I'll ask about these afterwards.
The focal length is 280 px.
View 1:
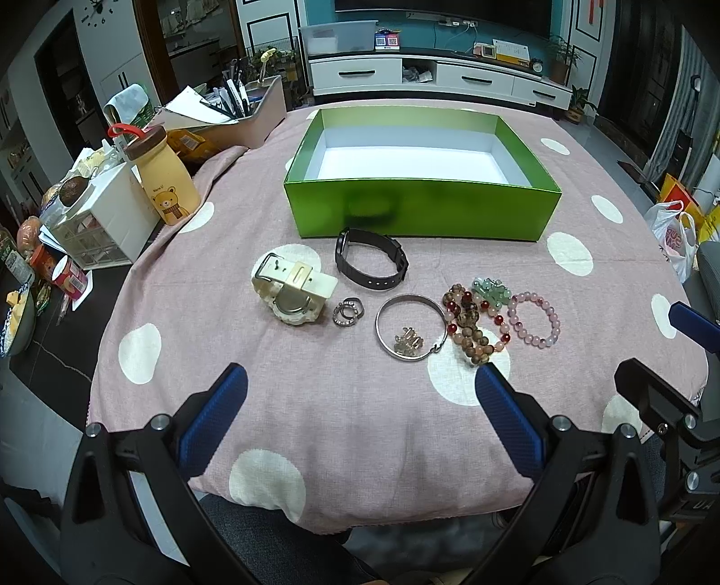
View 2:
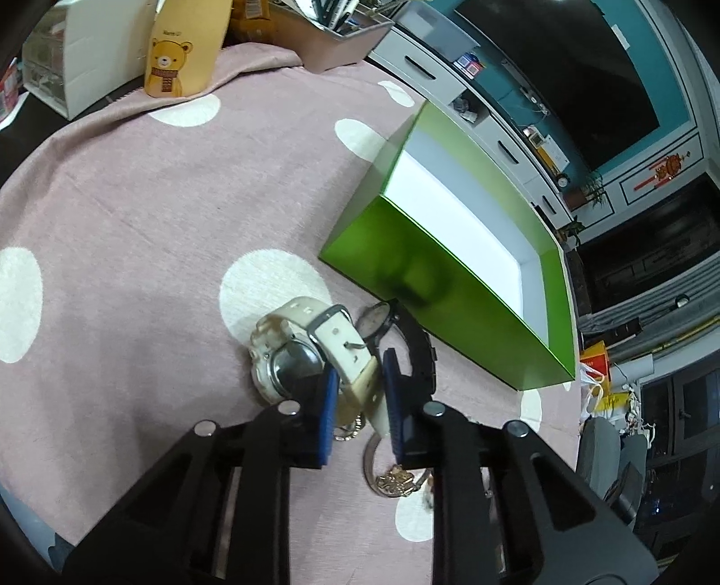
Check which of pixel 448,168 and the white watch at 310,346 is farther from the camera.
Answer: Pixel 448,168
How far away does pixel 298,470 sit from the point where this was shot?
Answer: About 0.128 m
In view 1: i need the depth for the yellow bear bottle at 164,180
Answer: About 0.282 m
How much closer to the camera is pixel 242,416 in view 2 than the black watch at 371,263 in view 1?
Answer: 0.143 m
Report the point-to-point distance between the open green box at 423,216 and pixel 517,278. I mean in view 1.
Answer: About 0.114 m
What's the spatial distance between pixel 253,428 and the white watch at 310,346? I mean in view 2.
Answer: About 0.047 m
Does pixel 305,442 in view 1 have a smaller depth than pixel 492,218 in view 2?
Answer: Yep
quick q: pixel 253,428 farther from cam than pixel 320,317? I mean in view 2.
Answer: Nope
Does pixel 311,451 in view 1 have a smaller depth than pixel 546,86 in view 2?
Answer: Yep
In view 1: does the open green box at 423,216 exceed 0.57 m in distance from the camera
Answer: Nope
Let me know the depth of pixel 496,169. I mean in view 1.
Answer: About 0.354 m
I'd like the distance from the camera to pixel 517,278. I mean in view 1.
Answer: About 0.247 m
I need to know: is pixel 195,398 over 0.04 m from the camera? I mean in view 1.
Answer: Yep
